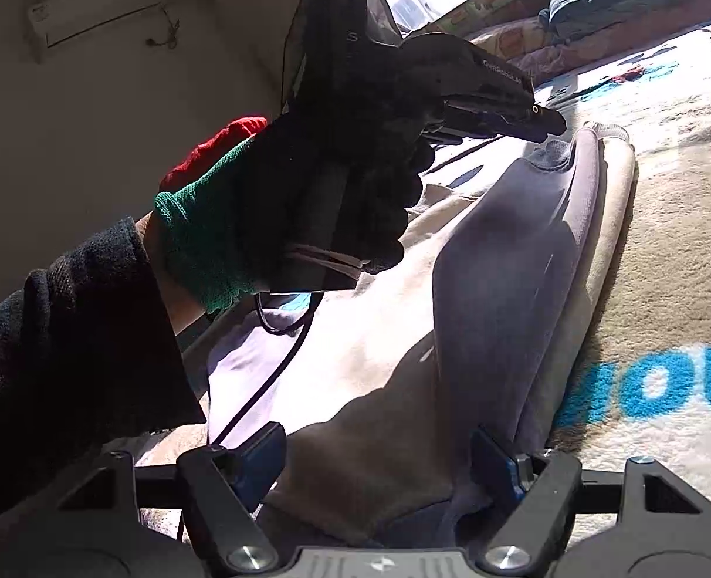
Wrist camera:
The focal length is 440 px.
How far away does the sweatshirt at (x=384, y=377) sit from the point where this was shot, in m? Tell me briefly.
Its depth is about 0.237 meters.
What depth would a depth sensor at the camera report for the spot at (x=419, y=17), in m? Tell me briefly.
The camera is 1.649 meters from the spot at (x=419, y=17).
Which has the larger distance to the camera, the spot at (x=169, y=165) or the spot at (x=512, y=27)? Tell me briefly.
That would be the spot at (x=169, y=165).
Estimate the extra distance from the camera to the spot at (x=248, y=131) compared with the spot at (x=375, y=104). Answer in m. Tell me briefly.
Looks like 0.413 meters.
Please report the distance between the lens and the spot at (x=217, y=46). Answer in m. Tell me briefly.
Depth: 2.220 meters.
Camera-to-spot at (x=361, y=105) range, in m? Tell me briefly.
Estimated at 0.211 meters.
